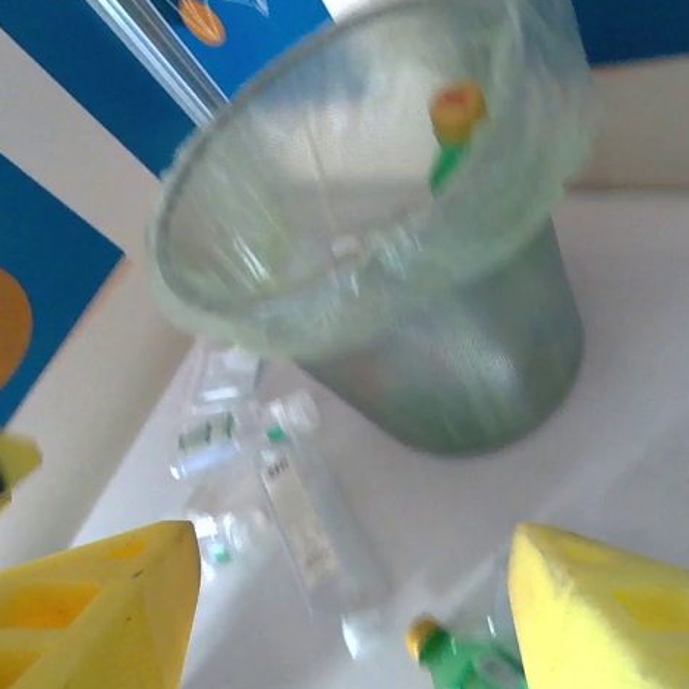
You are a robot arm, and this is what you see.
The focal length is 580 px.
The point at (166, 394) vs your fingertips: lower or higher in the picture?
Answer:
higher
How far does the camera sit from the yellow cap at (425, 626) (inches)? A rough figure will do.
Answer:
17
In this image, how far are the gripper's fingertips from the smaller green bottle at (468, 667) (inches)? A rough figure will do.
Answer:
13
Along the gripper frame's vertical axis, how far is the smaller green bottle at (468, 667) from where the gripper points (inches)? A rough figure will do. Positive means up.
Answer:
-11
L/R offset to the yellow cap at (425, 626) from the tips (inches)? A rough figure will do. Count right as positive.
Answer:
+2
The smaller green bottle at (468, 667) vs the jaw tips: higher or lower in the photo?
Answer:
lower
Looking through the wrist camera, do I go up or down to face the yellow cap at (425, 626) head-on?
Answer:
down
